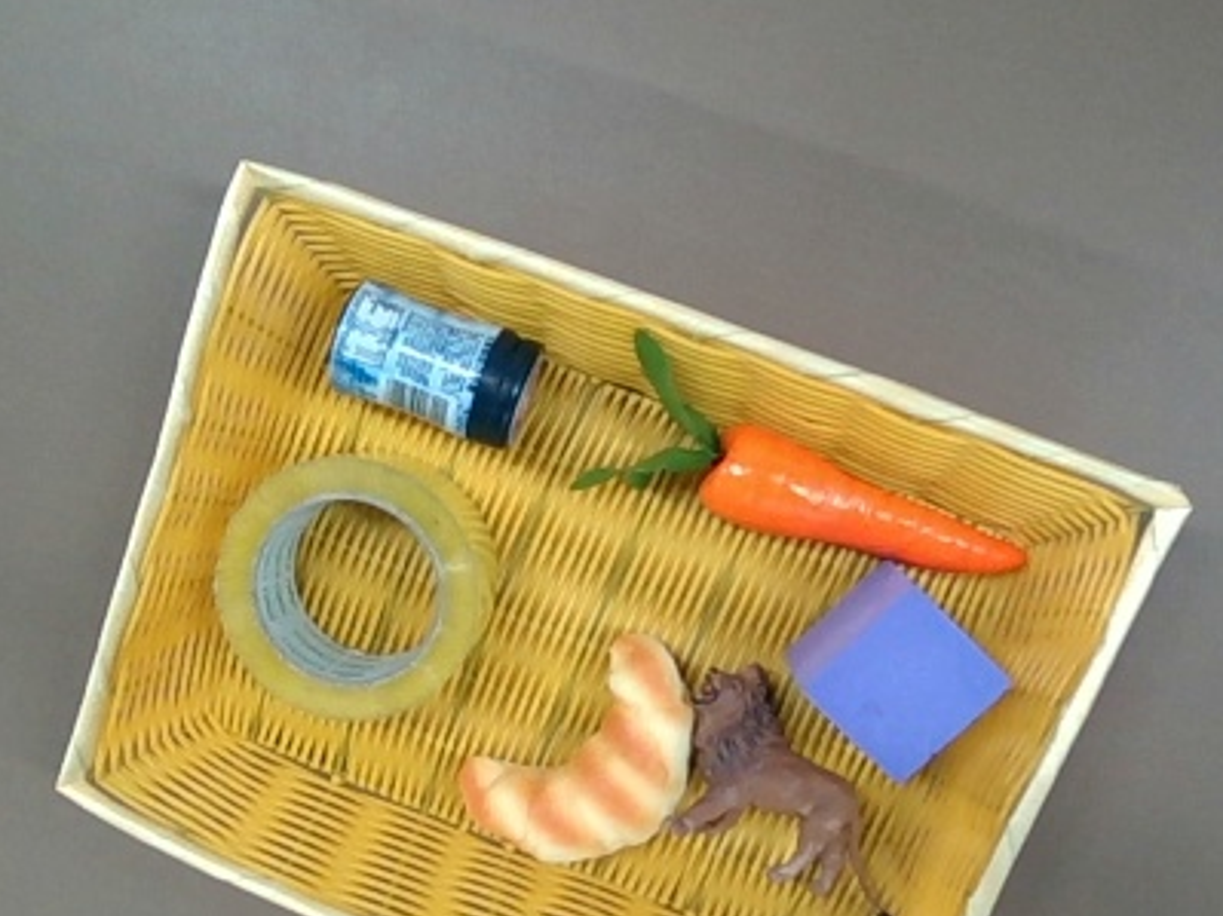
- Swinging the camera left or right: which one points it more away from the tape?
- Right.
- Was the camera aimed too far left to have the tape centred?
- No.
